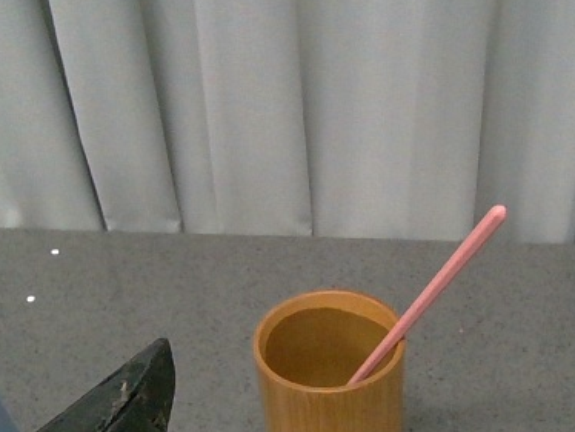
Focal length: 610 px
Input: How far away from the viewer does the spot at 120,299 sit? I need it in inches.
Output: 22.4in
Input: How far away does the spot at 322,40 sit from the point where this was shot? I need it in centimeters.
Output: 55.7cm
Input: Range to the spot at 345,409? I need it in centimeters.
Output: 29.6cm
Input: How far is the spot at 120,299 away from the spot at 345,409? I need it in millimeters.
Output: 326mm
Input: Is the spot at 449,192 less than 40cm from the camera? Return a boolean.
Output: false
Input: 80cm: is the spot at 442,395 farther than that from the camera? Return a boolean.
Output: false
